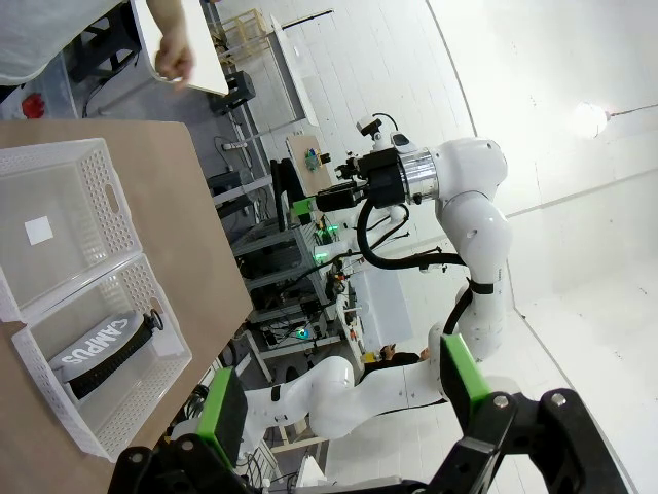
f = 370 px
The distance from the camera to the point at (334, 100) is 378.0cm.
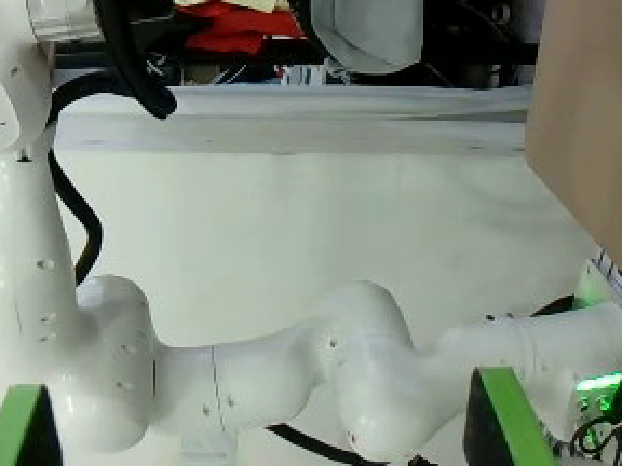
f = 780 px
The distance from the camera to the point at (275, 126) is 210.0cm.
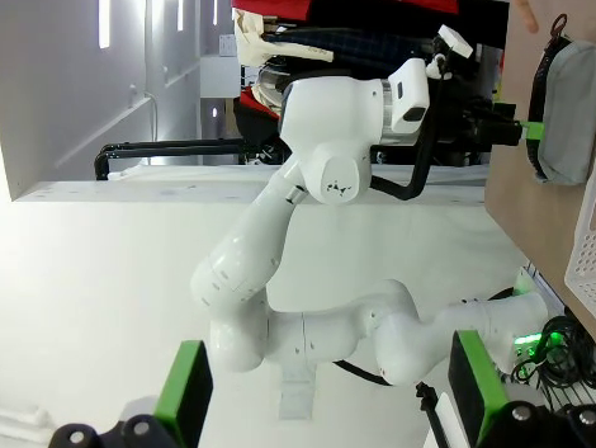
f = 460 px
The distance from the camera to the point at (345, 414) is 257.0cm.
